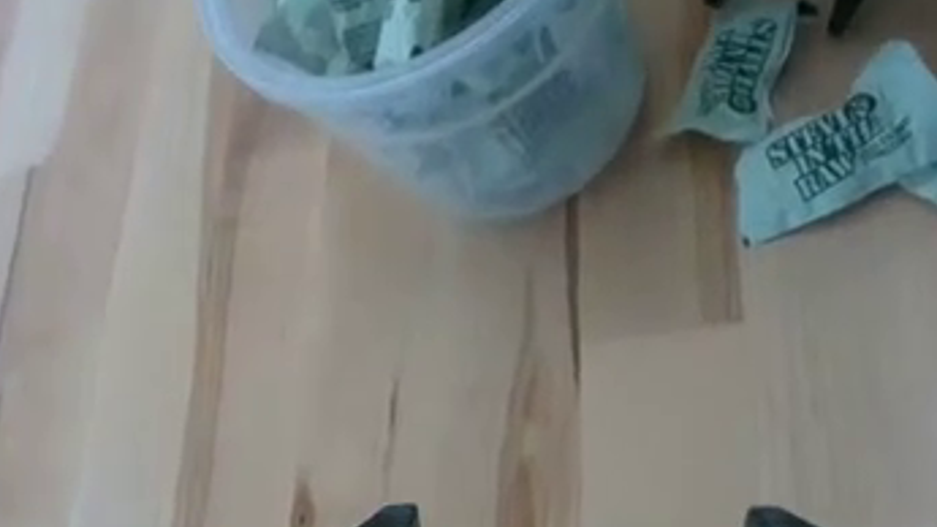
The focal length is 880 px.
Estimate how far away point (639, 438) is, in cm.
22.5
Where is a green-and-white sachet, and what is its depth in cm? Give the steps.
Location: (723, 107)
Opposite edges: (698, 59), (775, 79)
Span in pixels = sqrt((775 - 698)^2 + (79 - 59)^2) = 80 px
Real span ≈ 2.2 cm
Depth = focal length * real span / span in pixels = 880 * 2.2 / 80 = 24.2 cm
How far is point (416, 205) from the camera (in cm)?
27.5
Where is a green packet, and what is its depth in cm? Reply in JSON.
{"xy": [837, 153], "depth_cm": 21.9}
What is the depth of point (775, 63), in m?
0.240
